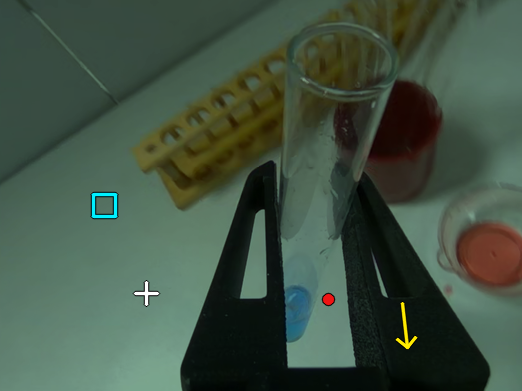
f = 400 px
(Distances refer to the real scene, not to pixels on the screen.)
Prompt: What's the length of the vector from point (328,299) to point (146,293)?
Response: 18.9 centimeters.

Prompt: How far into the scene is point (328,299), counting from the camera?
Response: 35.2 centimeters.

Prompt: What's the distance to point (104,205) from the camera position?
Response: 48.8 centimeters.

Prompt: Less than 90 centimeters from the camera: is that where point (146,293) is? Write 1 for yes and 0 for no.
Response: 1

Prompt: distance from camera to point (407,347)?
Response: 6.9 centimeters.

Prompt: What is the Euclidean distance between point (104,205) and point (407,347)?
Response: 47.0 centimeters.

